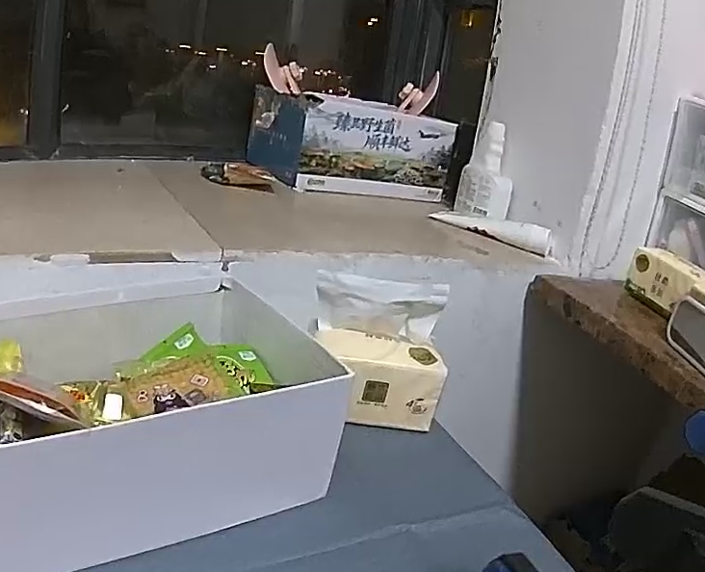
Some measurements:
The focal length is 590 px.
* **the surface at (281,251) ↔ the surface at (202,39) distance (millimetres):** 609
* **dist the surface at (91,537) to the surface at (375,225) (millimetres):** 601
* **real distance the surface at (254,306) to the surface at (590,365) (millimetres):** 722
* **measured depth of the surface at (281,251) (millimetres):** 651
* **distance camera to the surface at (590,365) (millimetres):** 1014
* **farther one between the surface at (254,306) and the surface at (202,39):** surface at (202,39)
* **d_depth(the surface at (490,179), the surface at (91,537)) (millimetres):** 637
